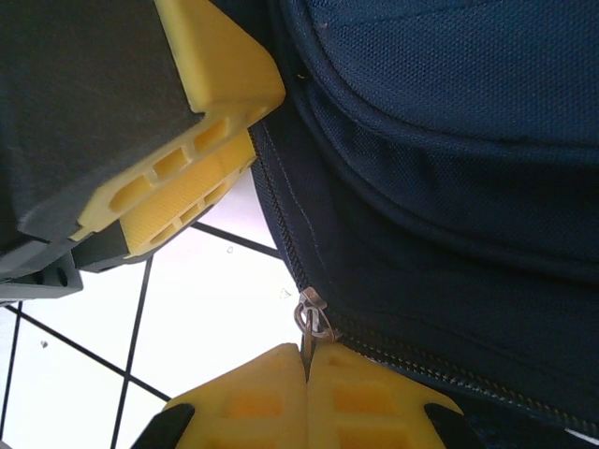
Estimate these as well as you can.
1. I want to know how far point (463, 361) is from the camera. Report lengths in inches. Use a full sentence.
In camera coordinates, point (463, 361) has a depth of 3.9 in.
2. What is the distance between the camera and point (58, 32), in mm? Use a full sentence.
Along the camera's viewing axis, point (58, 32) is 65 mm out.
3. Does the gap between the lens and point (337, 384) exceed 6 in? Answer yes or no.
No
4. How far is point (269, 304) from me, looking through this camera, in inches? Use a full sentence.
In camera coordinates, point (269, 304) has a depth of 7.0 in.
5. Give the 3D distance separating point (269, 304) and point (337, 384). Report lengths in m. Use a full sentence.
Point (337, 384) lies at a distance from point (269, 304) of about 0.110 m.
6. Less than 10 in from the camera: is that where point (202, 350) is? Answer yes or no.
Yes
